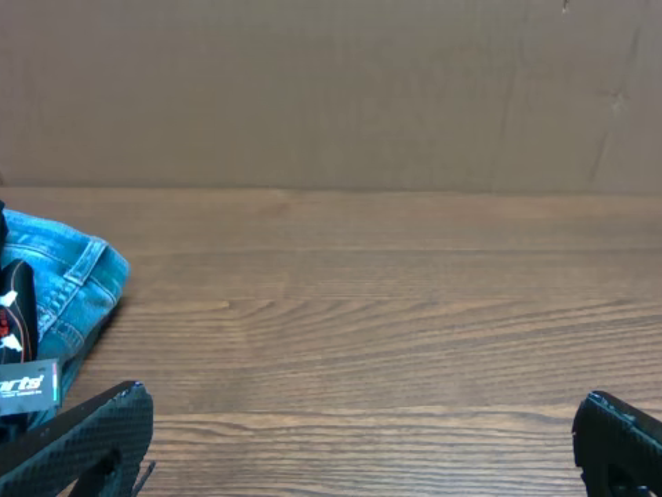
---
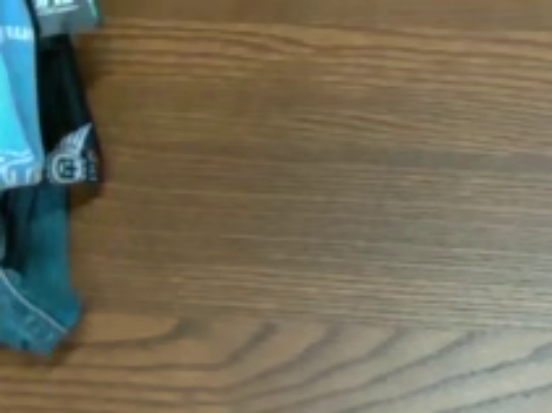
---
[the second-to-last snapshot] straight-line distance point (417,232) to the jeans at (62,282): 0.344 meters
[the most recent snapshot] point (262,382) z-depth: 0.386 meters
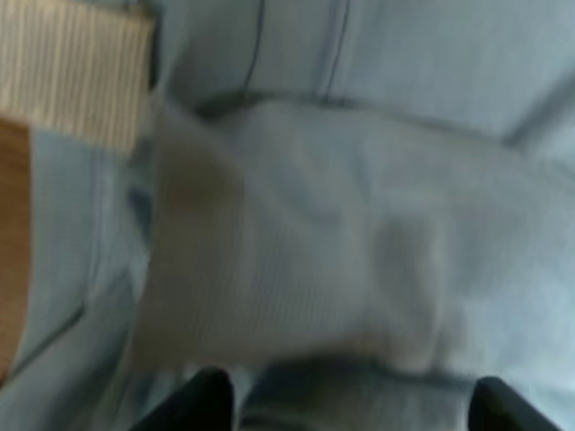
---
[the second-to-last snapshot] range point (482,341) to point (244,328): 0.110 meters
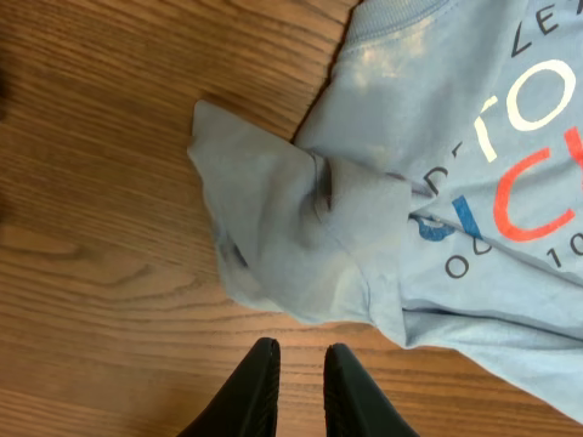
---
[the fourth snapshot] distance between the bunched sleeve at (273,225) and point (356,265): 0.052 meters
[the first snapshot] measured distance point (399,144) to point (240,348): 0.356 meters
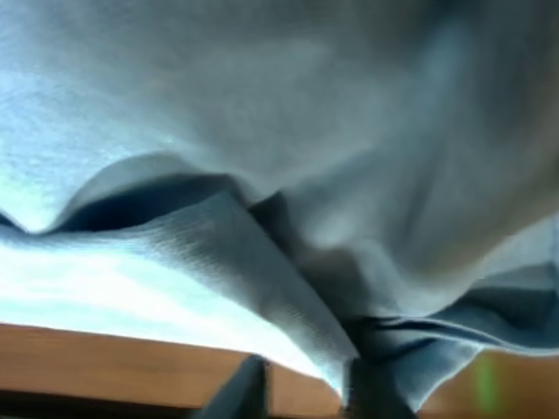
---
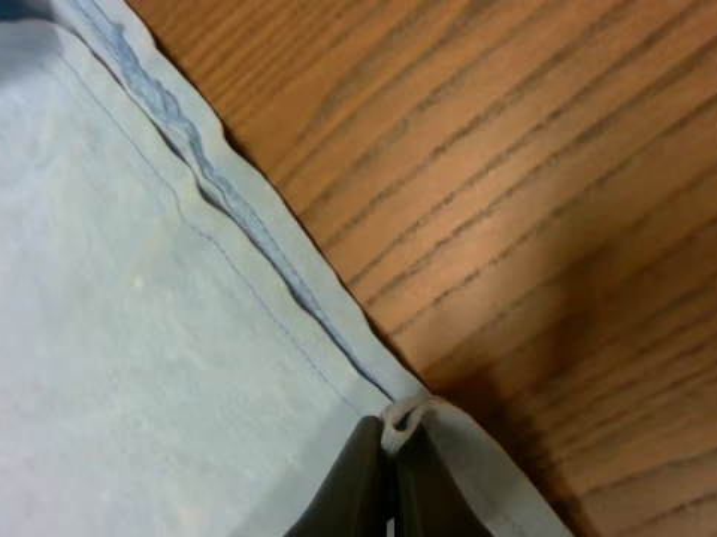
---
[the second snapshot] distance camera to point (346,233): 0.408 meters
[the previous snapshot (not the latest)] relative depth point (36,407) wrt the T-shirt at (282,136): 0.299 meters
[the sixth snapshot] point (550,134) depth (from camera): 0.110 meters
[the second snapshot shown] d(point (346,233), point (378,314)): 0.043 meters
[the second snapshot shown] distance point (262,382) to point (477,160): 0.150 meters
